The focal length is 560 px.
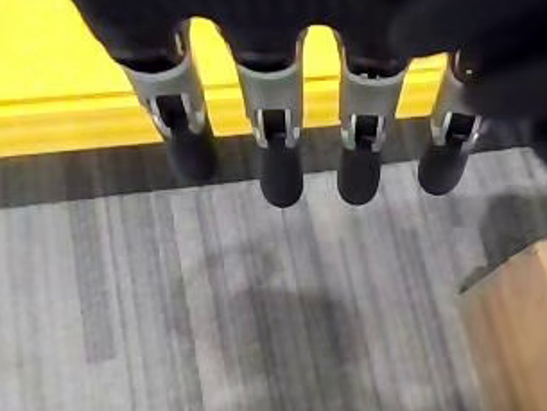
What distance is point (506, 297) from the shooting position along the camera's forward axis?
0.54 m

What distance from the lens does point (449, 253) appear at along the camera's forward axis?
25.18 inches

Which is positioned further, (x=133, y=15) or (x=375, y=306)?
(x=375, y=306)

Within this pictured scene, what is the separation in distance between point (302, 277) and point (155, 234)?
16.9 centimetres

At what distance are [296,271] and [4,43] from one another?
33.5 centimetres

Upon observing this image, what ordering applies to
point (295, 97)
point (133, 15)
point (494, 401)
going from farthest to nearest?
point (494, 401) > point (295, 97) > point (133, 15)

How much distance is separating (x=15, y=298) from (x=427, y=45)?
606 mm

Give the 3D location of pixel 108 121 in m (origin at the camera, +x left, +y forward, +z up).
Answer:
(0.129, 0.474, 0.063)

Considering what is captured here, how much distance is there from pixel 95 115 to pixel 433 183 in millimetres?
335

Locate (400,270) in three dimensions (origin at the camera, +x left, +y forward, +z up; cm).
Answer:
(-14.6, 63.0, -7.4)

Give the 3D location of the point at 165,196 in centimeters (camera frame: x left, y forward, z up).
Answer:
(12.0, 65.2, 0.7)

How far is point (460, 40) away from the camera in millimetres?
75

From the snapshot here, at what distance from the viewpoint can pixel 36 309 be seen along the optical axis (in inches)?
23.42

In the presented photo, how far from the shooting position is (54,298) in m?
0.60

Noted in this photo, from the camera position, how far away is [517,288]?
520 mm

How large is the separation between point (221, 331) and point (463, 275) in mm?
285

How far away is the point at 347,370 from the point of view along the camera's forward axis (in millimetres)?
583

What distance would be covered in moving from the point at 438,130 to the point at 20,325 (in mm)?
546

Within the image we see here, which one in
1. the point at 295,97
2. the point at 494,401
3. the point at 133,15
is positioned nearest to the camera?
the point at 133,15

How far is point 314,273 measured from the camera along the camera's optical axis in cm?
62.4

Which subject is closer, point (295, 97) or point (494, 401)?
point (295, 97)

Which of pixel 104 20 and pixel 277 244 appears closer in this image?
pixel 104 20

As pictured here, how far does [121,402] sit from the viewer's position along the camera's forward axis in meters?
0.56
